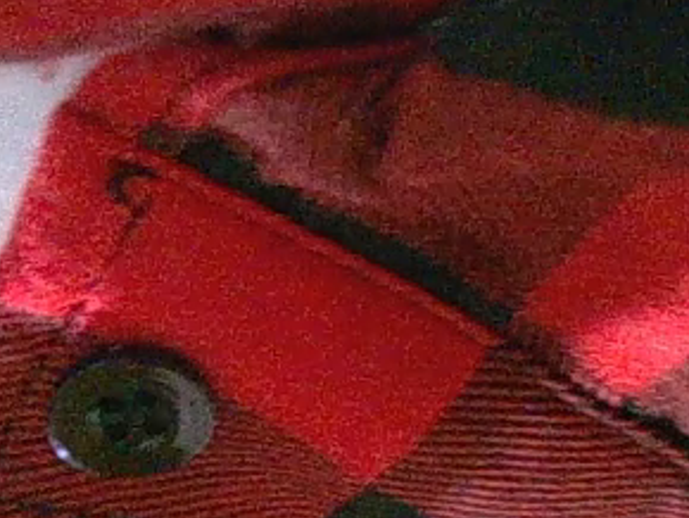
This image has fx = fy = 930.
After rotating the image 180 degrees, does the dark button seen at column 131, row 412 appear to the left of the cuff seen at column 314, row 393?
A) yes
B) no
B)

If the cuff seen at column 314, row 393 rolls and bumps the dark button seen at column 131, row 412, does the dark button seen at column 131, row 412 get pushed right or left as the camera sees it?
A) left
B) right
A)

